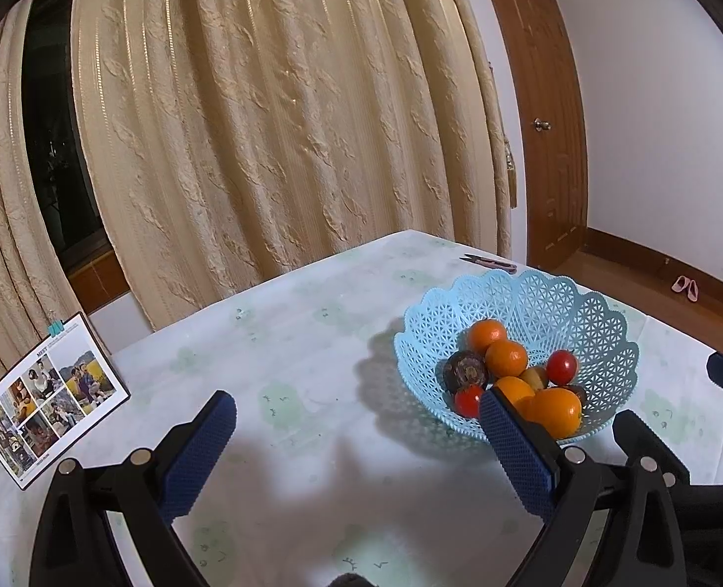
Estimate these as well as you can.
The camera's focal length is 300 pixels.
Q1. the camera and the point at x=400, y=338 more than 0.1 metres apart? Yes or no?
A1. yes

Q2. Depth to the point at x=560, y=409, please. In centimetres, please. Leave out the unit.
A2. 15.0

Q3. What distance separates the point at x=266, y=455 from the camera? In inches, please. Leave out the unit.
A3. 8.9

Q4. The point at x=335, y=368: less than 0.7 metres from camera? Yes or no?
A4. yes

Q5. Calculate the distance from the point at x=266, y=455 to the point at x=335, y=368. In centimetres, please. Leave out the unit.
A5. 11.9

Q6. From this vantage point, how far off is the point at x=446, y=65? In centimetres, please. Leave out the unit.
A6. 70.3

